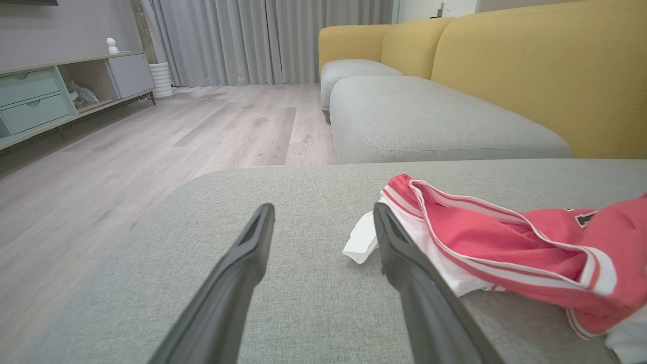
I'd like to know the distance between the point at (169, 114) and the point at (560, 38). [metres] 2.57
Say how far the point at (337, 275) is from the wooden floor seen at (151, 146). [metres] 1.74
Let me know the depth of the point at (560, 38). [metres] 0.67
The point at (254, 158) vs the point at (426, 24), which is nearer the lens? point at (254, 158)
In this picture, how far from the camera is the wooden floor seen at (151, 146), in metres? 1.53
